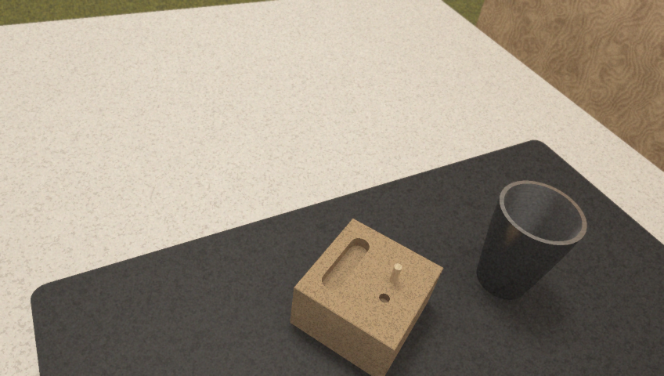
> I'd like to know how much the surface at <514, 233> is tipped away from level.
About 86 degrees.
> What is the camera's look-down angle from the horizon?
About 44 degrees.
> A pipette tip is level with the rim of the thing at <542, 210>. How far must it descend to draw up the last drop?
About 2.6 in.
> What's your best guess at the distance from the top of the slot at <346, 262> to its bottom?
About 0.3 in.
